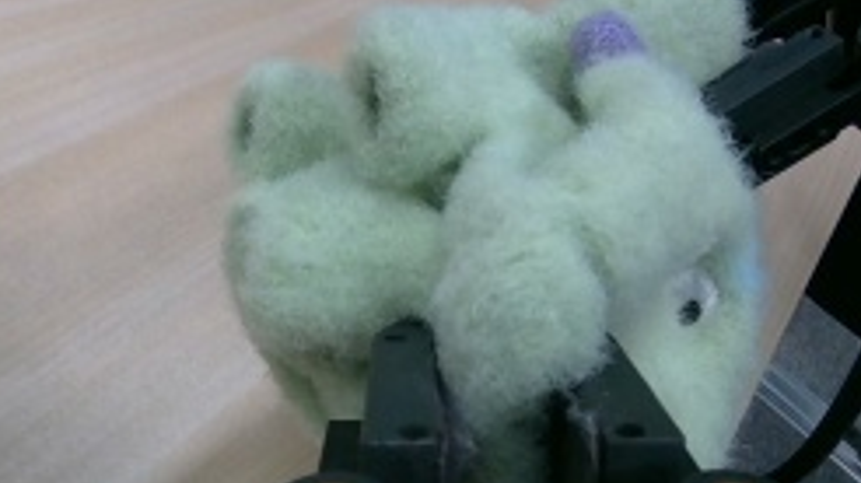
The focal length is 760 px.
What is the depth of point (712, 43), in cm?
14.0
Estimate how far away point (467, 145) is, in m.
0.097
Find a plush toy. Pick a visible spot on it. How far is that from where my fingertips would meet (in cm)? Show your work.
Where the fingertips would meet: at (492, 376), depth ≈ 11.4 cm
Plush toy: at (495, 187), depth ≈ 8.9 cm
Ahead = object depth − fingertip depth = 8.9 − 11.4 = -2.5 cm
Right of the fingertips ≈ -0.2 cm
Down from the fingertips ≈ -2.4 cm
Straight-line distance = √(ahead² + right² + down²) = √((-2.5)² + (-0.2)² + (-2.4)²) = 3.5 cm
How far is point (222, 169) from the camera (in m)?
0.212
